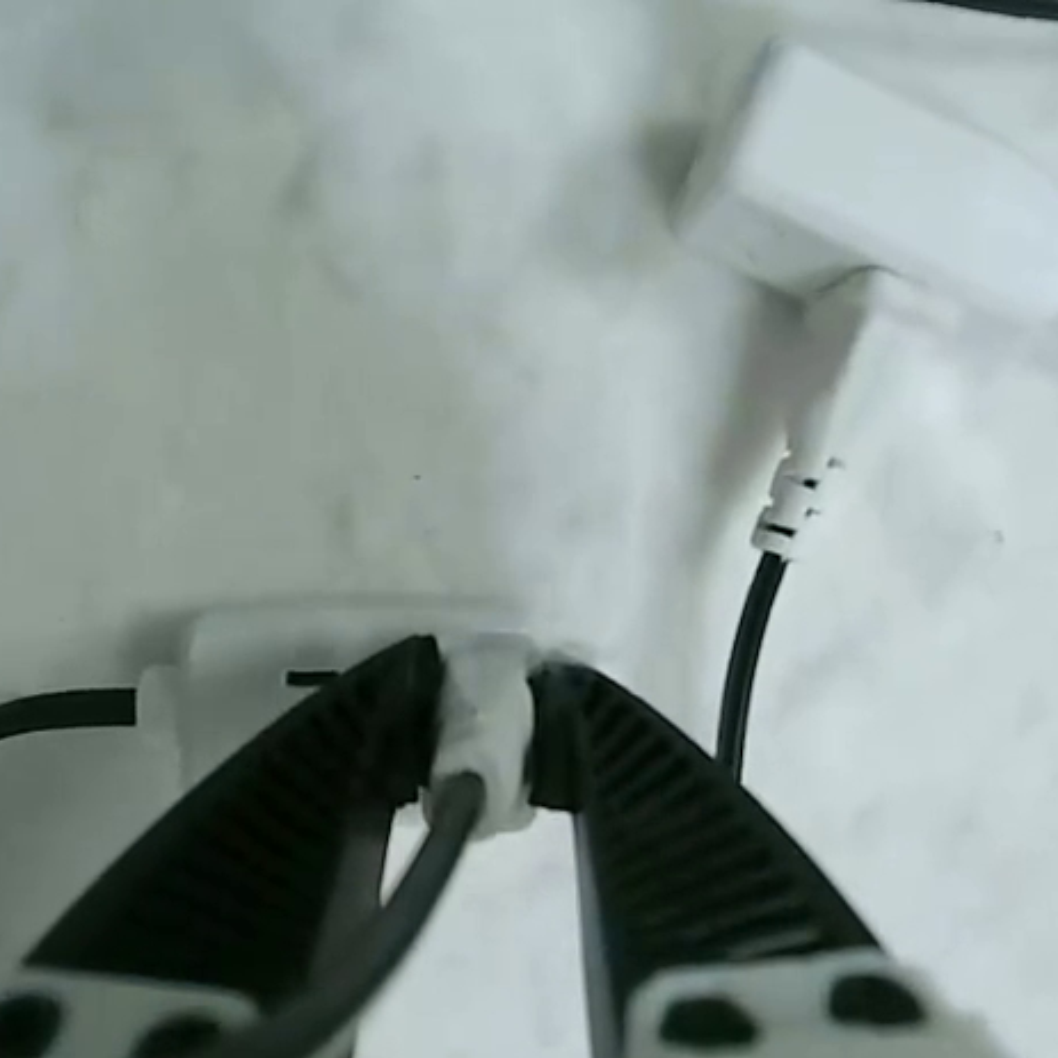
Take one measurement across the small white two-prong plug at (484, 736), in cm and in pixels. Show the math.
Real size ≈ 1.1 cm
Edge pixels: (440, 735), (531, 739)
Apparent size = √((531 − 440)² + (739 − 735)²) = 91 px
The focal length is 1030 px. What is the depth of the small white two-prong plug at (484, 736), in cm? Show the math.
Distance from the camera = focal length × real size / apparent size = 1030 × 1.1 / 91 = 12.5 cm
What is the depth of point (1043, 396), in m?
0.157
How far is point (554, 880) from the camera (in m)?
0.157
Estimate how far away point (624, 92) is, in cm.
15.3
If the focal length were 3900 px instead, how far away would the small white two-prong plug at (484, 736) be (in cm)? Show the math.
Distance from the camera = focal length × real size / apparent size = 3900 × 1.1 / 91 = 47.1 cm
